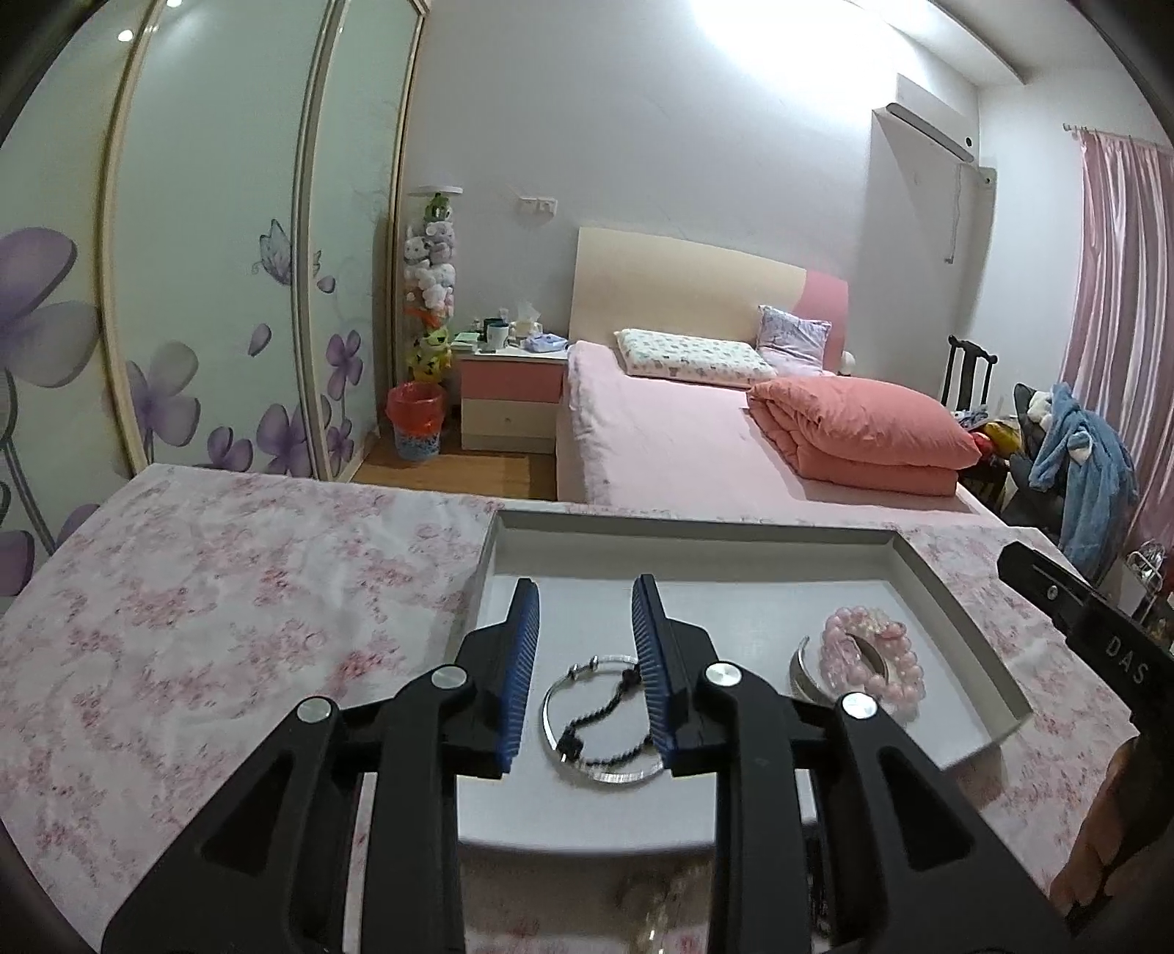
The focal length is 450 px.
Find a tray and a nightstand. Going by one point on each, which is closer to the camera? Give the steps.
Tray: at (764, 588), depth ≈ 29.3 cm
Nightstand: at (511, 389), depth ≈ 189.8 cm
Depths: 29.3 < 189.8
Answer: tray
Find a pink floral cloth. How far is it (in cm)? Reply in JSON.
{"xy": [210, 601], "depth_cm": 20.9}
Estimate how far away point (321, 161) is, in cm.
100.8
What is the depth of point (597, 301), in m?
2.004
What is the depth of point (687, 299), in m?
2.020
